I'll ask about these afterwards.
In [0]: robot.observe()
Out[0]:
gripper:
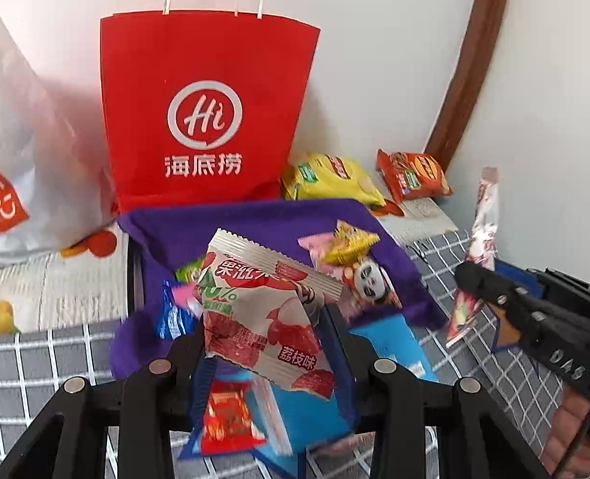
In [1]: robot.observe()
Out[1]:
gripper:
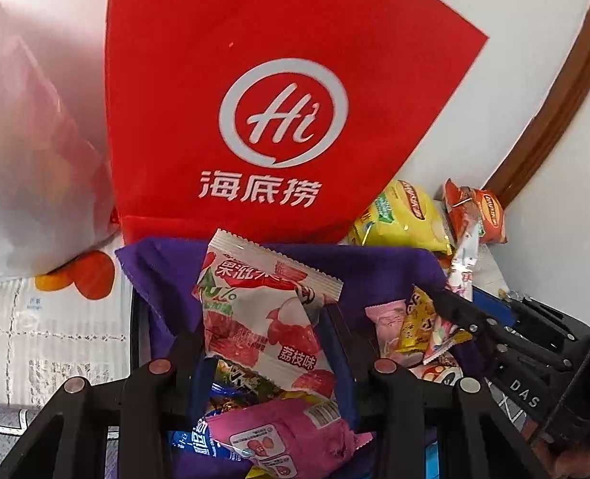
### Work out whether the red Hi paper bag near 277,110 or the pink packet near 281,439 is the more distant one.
The red Hi paper bag

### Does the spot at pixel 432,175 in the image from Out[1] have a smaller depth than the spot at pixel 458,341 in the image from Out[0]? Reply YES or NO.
NO

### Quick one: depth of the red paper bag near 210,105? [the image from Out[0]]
About 288 mm

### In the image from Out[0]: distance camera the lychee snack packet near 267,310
About 100 mm

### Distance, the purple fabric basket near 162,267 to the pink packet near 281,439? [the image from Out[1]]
About 160 mm

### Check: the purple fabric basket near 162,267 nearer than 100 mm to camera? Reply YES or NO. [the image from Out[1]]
NO

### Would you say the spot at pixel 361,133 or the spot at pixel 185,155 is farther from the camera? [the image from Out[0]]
The spot at pixel 361,133

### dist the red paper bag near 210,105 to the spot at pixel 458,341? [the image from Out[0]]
About 428 mm

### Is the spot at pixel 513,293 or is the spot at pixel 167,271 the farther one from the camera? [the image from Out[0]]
The spot at pixel 167,271

